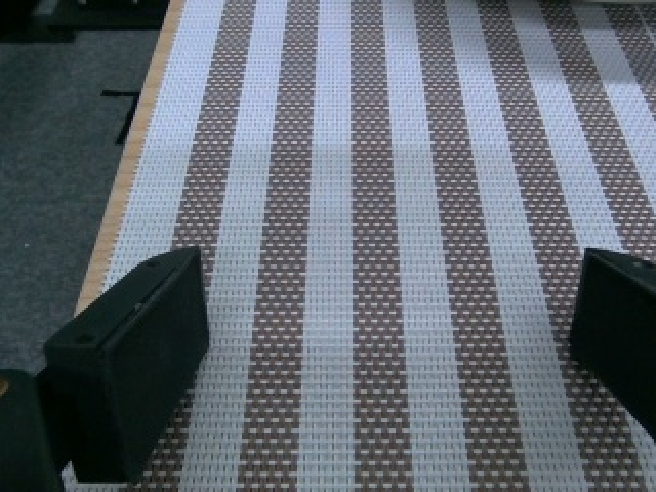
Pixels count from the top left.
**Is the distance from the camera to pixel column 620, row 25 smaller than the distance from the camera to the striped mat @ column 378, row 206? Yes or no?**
no

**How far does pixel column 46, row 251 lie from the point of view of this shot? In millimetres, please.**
875 millimetres

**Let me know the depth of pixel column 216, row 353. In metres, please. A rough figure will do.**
0.10 metres

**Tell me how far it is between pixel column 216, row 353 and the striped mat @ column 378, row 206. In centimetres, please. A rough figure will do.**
5 centimetres

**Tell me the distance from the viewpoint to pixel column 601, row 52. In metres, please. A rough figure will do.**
0.14 metres

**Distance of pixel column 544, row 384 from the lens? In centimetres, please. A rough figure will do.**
9 centimetres

